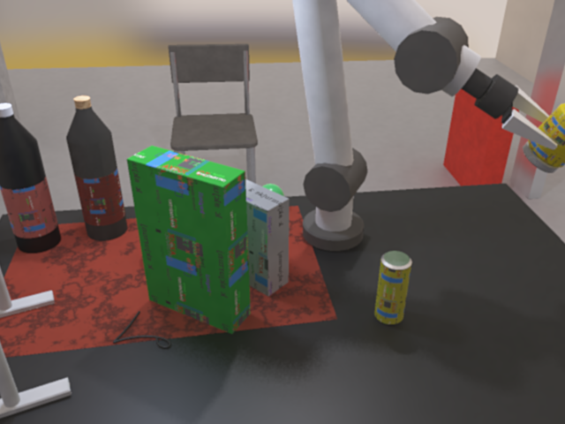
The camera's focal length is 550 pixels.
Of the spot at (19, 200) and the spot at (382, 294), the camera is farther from the spot at (19, 200).
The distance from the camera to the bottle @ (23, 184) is 1108 millimetres.
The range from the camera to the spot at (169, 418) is 834 millimetres.
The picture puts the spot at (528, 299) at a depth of 1063 millimetres.
